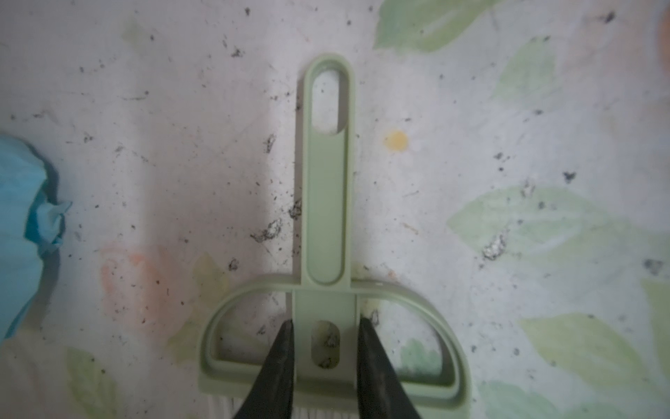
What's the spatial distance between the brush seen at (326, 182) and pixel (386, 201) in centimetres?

2.4 centimeters

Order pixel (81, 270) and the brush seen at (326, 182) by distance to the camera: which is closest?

the brush seen at (326, 182)

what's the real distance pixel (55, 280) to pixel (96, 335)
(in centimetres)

3.2 centimeters

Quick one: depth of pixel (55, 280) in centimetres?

11.6 centimeters

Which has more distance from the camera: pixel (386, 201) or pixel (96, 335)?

pixel (96, 335)

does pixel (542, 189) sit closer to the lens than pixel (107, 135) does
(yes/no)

yes

